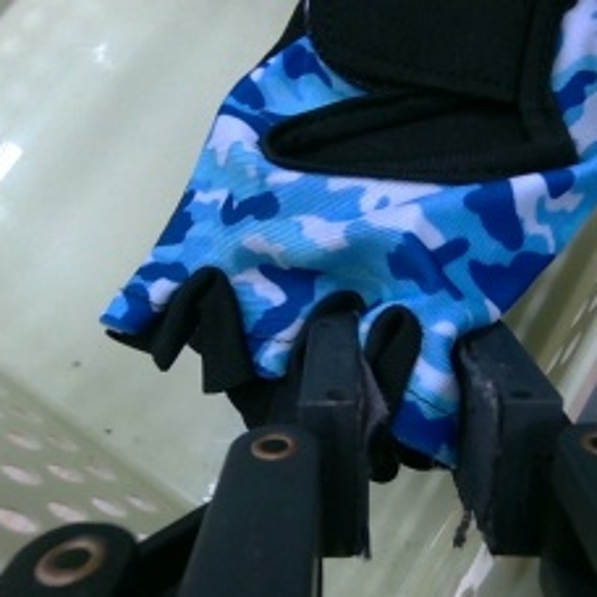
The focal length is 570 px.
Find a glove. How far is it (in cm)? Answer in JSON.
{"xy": [417, 140], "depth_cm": 9.2}
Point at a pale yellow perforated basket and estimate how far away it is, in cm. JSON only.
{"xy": [9, 116], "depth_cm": 22.1}
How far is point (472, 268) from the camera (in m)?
0.087
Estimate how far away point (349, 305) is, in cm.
9.3
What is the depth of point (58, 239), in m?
0.202
